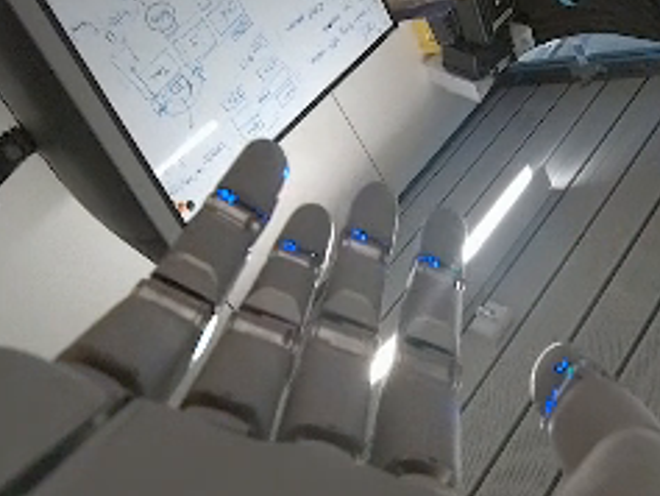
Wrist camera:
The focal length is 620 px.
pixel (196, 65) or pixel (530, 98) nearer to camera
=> Pixel (196, 65).
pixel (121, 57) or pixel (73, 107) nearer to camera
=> Pixel (73, 107).
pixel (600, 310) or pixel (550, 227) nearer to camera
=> Pixel (600, 310).
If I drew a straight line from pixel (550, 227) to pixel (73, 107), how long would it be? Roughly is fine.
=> About 1.8 metres apart.
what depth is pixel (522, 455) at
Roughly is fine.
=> It's 1.6 metres away.
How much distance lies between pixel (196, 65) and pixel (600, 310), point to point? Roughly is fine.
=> It's about 1.4 metres.
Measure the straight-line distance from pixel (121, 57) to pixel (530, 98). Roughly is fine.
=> My estimate is 1.7 metres.
